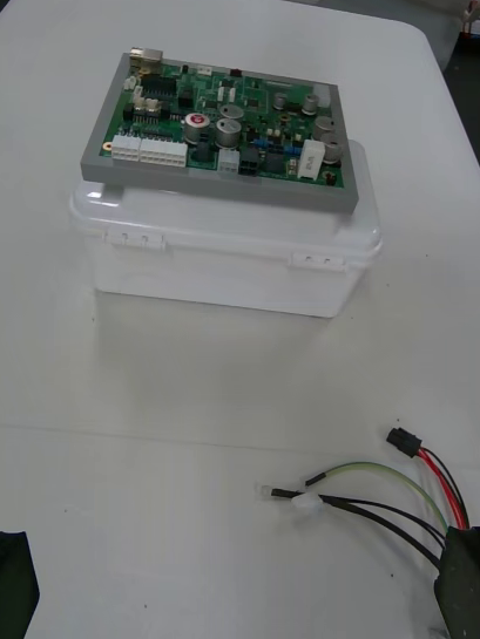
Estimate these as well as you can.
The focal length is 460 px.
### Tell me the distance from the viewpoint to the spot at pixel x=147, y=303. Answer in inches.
17.1 in

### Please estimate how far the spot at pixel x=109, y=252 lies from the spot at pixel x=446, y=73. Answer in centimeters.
275.9 cm

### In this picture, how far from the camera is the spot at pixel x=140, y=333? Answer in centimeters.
41.3 cm

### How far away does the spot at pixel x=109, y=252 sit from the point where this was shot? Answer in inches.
15.1 in

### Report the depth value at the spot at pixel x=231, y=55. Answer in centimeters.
75.1 cm

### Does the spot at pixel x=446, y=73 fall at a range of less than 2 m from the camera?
nope

